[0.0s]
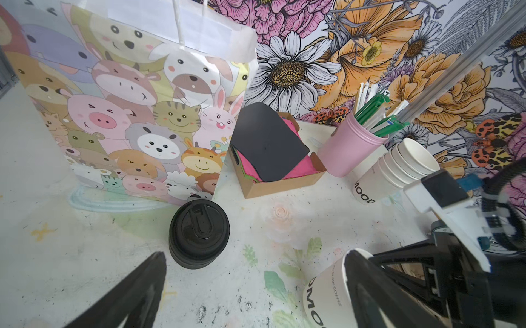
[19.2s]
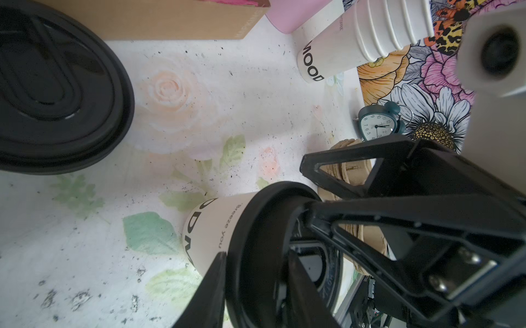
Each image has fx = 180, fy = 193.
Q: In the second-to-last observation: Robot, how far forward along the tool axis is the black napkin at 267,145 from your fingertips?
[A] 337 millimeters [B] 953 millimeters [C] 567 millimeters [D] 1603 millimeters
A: A
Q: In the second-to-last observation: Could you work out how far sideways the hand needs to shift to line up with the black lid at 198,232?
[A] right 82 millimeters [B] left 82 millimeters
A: B
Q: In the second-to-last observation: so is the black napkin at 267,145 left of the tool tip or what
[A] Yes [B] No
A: B
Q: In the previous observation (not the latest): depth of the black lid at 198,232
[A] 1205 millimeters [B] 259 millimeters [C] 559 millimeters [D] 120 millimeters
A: B
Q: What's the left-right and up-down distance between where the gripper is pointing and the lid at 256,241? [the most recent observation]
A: left 1 millimeter and up 8 millimeters
